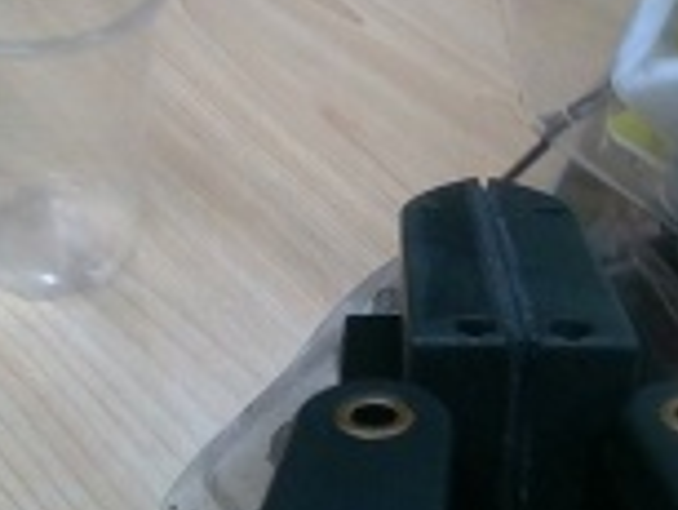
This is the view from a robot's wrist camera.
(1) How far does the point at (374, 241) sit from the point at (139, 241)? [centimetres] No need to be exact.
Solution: 7 centimetres
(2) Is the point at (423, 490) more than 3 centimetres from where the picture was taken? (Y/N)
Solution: Y
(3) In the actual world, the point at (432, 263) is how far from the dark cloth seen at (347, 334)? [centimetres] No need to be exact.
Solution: not found
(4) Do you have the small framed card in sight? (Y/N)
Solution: N
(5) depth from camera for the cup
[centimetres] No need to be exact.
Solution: 22 centimetres
